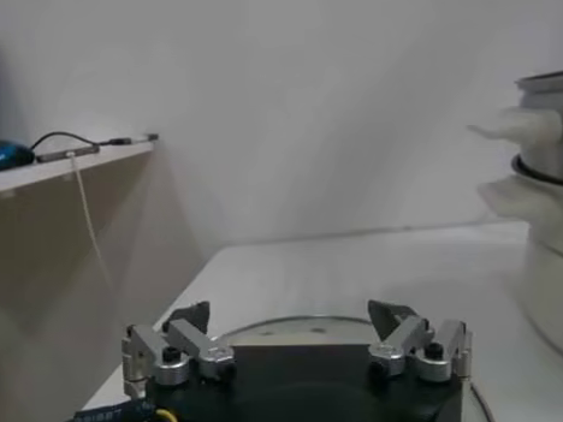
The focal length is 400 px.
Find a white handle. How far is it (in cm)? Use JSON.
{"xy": [528, 128], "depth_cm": 27.7}
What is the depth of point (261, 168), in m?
0.694
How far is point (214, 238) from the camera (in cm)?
75.4
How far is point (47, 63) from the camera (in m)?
0.730
